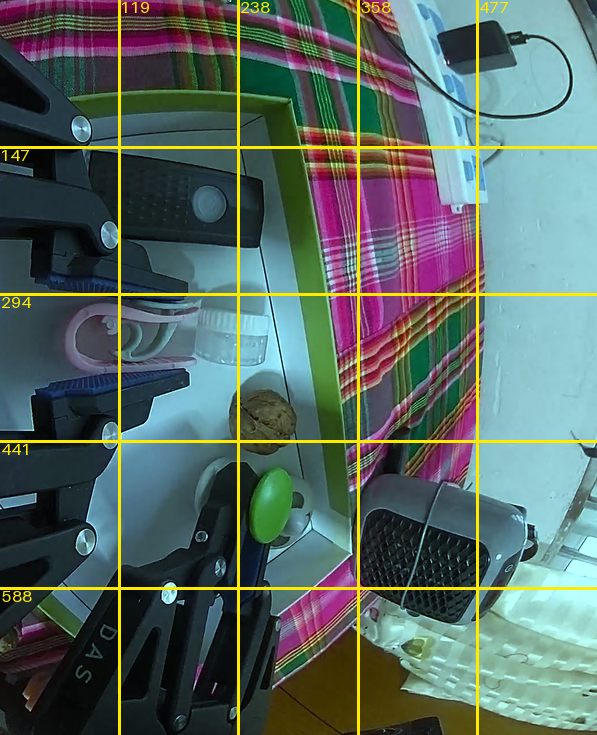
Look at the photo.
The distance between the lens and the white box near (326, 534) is 208 mm.
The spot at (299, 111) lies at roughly 145 mm from the camera.
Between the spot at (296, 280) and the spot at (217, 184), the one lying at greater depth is the spot at (296, 280).
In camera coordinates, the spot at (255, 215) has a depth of 117 mm.
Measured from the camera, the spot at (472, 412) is 428 mm away.
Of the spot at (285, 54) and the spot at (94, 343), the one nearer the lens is the spot at (94, 343).
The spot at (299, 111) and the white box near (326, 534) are 245 mm apart.
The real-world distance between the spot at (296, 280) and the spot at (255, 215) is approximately 32 mm.
